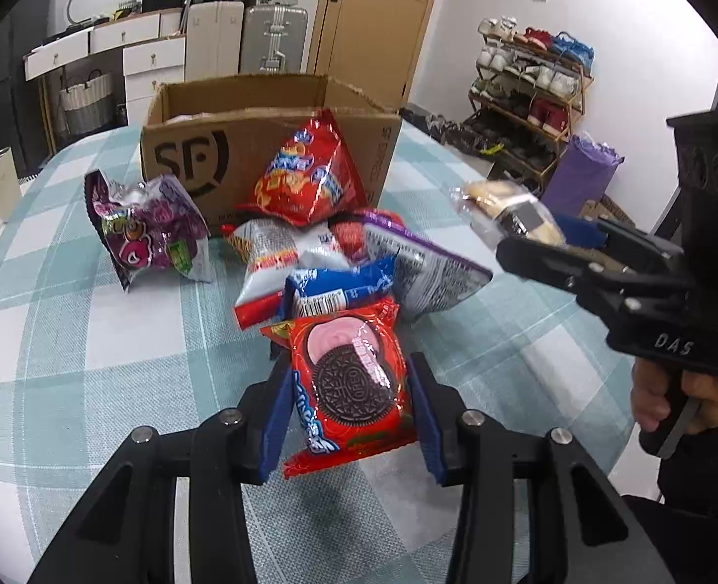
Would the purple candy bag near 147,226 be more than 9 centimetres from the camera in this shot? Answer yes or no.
yes
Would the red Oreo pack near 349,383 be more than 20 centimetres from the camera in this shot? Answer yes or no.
no
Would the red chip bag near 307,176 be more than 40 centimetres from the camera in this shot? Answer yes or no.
no
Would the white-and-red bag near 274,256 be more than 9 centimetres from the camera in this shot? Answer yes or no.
yes
